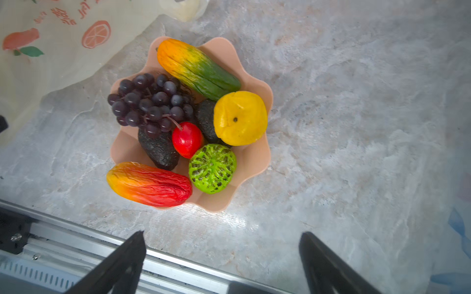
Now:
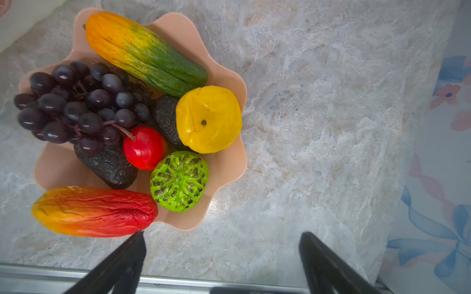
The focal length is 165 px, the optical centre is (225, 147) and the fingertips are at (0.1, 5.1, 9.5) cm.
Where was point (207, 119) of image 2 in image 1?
[238, 116]
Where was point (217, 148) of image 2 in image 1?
[245, 141]
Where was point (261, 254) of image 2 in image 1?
[281, 256]
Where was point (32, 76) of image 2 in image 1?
[121, 81]
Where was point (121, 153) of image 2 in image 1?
[169, 141]
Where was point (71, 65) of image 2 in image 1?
[144, 75]
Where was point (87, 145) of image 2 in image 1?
[150, 130]
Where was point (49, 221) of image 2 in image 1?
[118, 183]
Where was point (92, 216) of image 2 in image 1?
[146, 184]
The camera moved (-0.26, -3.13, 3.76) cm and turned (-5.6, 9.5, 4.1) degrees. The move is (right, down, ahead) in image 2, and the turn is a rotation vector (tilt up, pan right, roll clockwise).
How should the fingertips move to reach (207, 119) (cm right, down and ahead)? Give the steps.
Same point in image 1: (238, 116)
Lens distortion: small
With the camera's turn undone = (238, 116) rotated by (5.6, -9.5, -4.1) degrees = (208, 99)
Parallax in y = 99 - 119 = -20 px
Pixels from centre = 99 - 147 = -48 px
Depth = (focal length · move down - pixels from centre · move ahead) / parallax = (165 · (-3.13) - (-48) · 3.76) / (-20) = (-516.45 - (-180.48)) / (-20) = -335.97 / (-20) = 16.8 cm
Right of the camera ≈ -1.8 cm
Down from the camera ≈ -2.6 cm
From the fingertips = (right, down, depth) - fingertips = (-1.8, -2.6, 16.8) - (0.1, 5.1, 9.5) = (-1.9, -7.7, 7.3) cm
Is that point where the fingertips would close? no
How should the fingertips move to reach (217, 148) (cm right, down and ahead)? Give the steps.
Same point in image 1: (245, 141)
Lens distortion: small
With the camera's turn undone = (245, 141) rotated by (5.6, -9.5, -4.1) degrees = (217, 124)
Parallax in y = 124 - 148 = -24 px
Pixels from centre = 124 - 147 = -23 px
Depth = (focal length · move down - pixels from centre · move ahead) / parallax = (165 · (-3.13) - (-23) · 3.76) / (-24) = (-516.45 - (-86.48)) / (-24) = -429.97 / (-24) = 17.9 cm
Right of the camera = (x - centre x) · depth / focal length = (217 - 225) · 17.9 / 165 = -0.9 cm
Down from the camera = (y - centre y) · depth / focal length = (148 - 147) · 17.9 / 165 = 0.1 cm
From the fingertips = (right, down, depth) - fingertips = (-0.9, 0.1, 17.9) - (0.1, 5.1, 9.5) = (-1.0, -5.0, 8.4) cm
Is that point where the fingertips would close? no
